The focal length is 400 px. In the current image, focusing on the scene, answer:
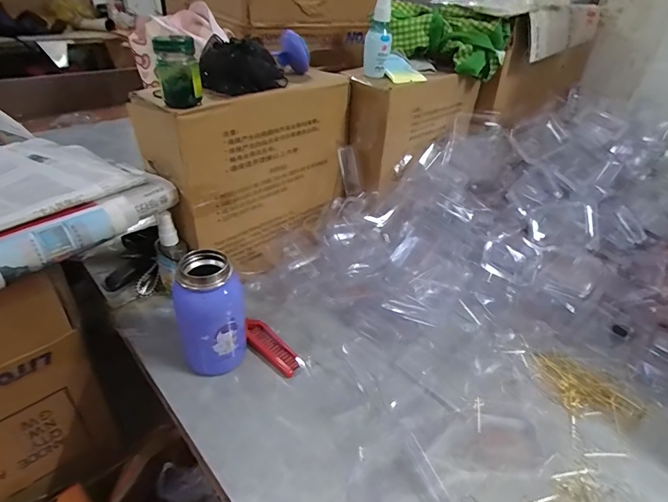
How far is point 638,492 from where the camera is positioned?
41.0 cm

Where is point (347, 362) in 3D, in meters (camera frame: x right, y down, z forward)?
(0.017, 0.142, 0.513)

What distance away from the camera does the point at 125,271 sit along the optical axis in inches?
24.11

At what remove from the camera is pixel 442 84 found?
0.670 metres

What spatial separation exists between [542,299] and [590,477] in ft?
0.835

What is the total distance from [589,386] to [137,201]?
0.593m

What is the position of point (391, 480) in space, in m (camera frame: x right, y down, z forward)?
(0.057, 0.226, 0.397)

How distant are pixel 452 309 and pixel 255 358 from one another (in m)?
0.269

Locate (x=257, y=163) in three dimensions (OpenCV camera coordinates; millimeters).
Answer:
(-104, -120, 552)

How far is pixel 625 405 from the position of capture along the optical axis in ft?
1.607

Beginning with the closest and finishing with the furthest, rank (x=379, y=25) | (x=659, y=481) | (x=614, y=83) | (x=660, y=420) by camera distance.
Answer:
(x=659, y=481)
(x=660, y=420)
(x=379, y=25)
(x=614, y=83)

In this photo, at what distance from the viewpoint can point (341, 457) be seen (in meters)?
0.411

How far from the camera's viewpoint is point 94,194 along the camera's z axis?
1.479ft

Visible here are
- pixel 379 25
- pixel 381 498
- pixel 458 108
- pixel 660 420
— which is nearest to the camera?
pixel 381 498

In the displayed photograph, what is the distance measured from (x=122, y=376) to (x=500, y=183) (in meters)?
0.857

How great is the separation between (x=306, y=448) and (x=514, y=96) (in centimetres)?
73.8

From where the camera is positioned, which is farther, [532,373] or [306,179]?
[306,179]

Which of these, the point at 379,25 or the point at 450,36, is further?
the point at 450,36

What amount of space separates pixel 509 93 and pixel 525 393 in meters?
0.566

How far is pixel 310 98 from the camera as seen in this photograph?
56.0 cm

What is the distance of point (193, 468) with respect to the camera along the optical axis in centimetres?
67.0

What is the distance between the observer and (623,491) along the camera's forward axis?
40.8 centimetres

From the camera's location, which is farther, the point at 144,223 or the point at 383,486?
the point at 144,223
